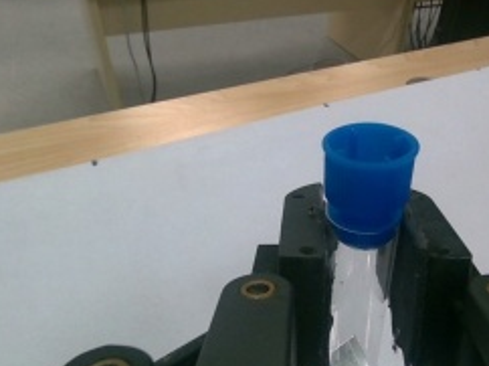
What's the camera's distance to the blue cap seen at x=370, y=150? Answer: 0.092 m.
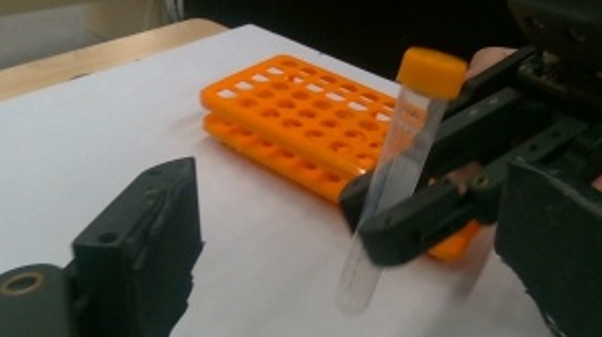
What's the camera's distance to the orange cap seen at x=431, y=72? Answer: 0.139 m.
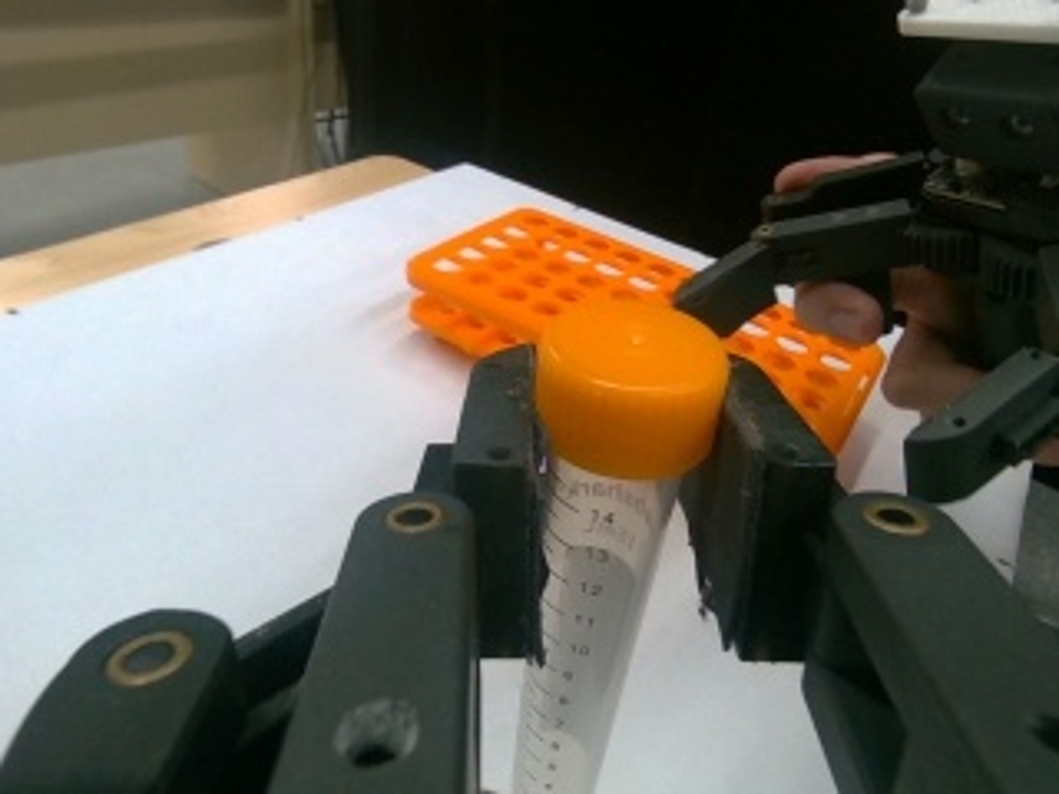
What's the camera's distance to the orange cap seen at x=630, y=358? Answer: 0.091 m.
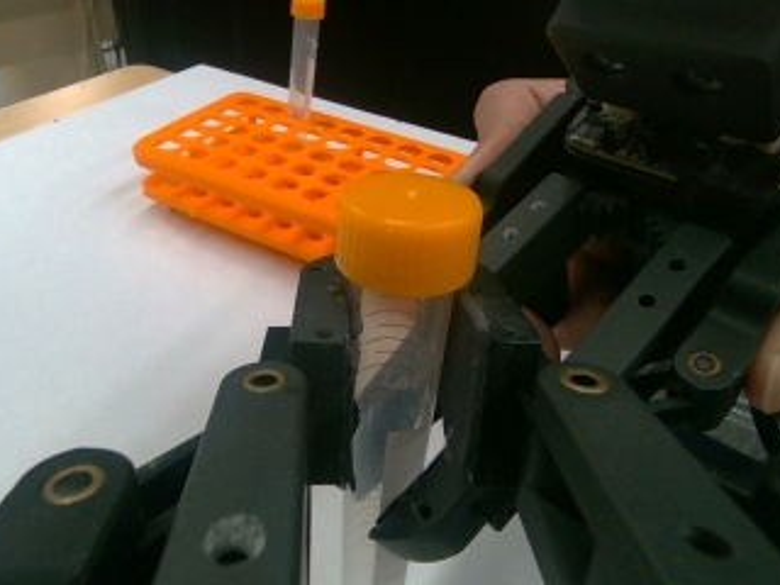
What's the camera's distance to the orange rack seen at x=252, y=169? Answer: 0.329 m.
